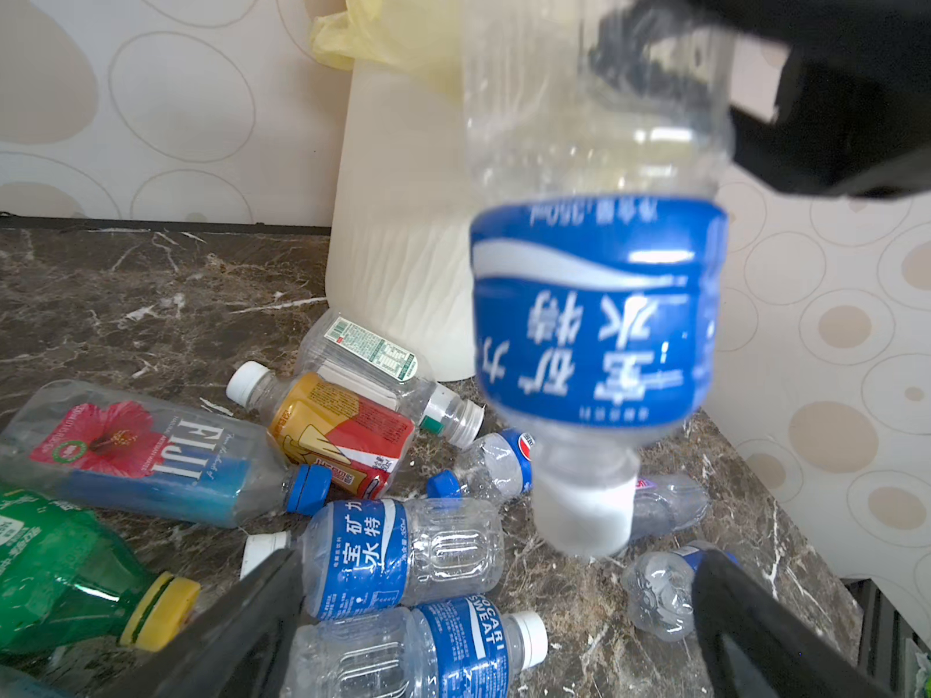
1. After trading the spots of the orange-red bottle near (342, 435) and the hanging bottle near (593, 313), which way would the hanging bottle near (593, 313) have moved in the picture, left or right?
left
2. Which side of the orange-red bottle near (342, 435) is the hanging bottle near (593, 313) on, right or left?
right
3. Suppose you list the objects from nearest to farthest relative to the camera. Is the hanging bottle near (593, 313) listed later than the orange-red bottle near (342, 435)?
no
